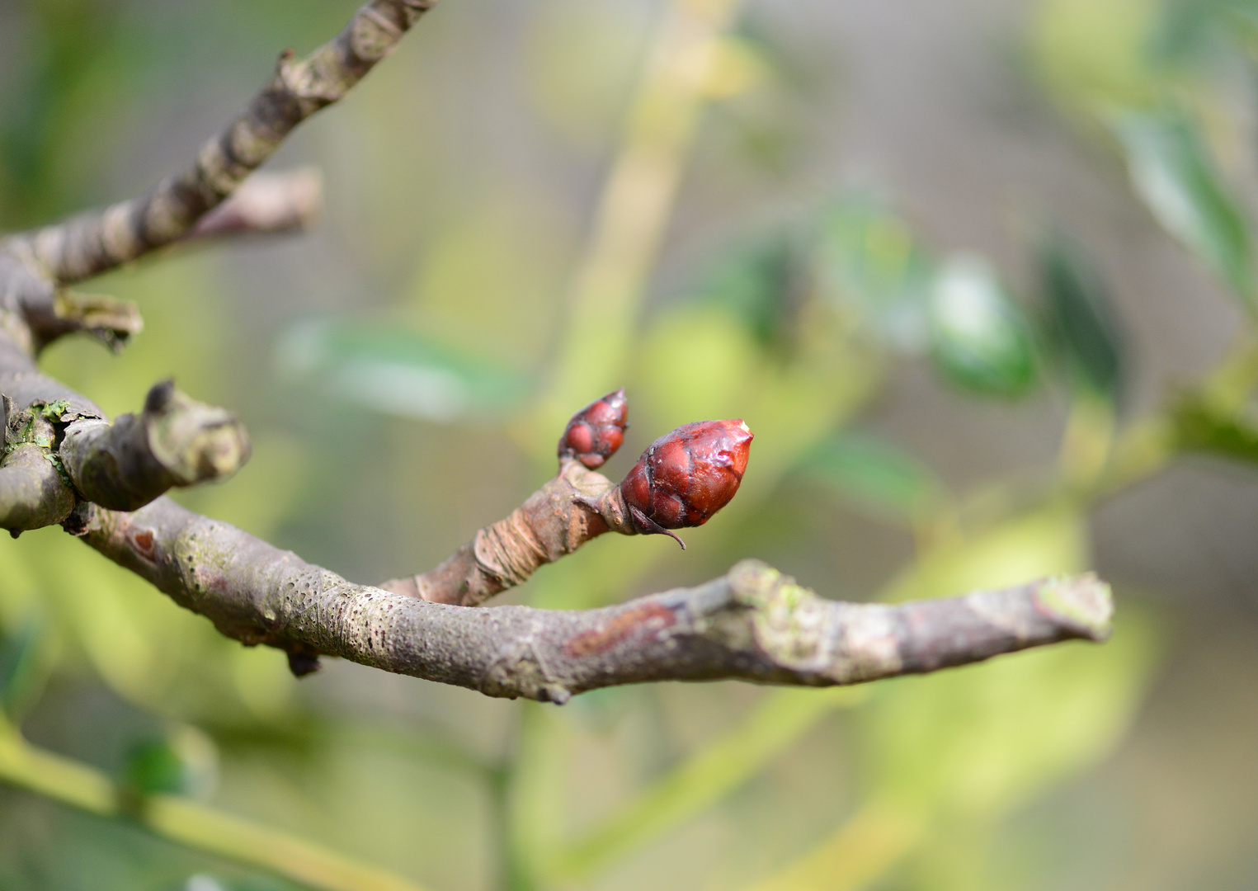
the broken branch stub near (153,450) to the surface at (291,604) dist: 35 mm
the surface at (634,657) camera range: 157 mm
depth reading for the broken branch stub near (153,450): 150 mm
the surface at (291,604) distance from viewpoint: 178 mm
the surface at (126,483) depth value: 156 mm
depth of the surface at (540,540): 186 mm
